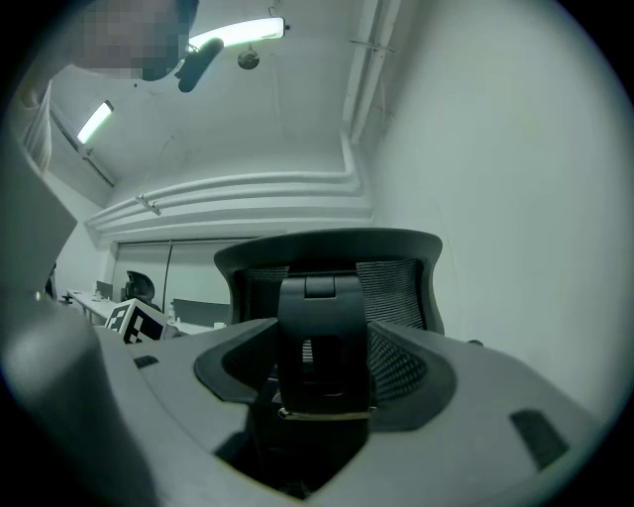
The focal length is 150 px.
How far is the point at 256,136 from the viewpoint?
1747 millimetres

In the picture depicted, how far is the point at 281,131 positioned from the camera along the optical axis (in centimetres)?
174.7

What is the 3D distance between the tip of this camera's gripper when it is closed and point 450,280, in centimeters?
103.9

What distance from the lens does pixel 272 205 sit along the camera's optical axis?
1.523 meters

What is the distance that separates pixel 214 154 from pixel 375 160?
2364mm

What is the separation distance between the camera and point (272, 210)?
1.559 m

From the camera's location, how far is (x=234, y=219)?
1.603 m

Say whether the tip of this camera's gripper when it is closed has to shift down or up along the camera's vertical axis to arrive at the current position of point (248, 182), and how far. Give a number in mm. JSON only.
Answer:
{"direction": "up", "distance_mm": 634}

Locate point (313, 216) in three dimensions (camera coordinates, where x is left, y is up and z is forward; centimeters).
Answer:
(5.3, 41.1, 169.8)

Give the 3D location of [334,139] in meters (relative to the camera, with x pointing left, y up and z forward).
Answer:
(-0.238, 1.661, 1.892)

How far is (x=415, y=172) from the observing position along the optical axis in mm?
1011

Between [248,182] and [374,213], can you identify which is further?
[374,213]

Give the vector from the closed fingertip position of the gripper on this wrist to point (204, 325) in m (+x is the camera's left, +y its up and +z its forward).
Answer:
(1.137, -0.688, 1.102)

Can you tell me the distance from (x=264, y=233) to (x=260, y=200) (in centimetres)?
38.0

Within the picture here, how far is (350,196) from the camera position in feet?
4.648

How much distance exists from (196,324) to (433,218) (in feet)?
7.486

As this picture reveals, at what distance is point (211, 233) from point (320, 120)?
2066mm

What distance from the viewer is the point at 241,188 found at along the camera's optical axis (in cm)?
126.4

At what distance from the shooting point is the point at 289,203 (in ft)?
5.076

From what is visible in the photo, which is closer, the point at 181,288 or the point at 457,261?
the point at 457,261

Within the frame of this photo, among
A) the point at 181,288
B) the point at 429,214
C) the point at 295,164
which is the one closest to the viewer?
the point at 429,214

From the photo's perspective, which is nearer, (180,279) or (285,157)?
(180,279)

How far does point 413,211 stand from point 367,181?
0.887 m

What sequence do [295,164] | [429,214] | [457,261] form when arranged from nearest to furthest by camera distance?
1. [457,261]
2. [429,214]
3. [295,164]

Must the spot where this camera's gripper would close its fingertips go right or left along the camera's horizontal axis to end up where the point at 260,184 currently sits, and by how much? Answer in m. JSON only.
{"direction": "left", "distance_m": 0.538}

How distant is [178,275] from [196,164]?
66.73 inches

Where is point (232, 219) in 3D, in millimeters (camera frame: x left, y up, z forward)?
(1009, 384, 1601)
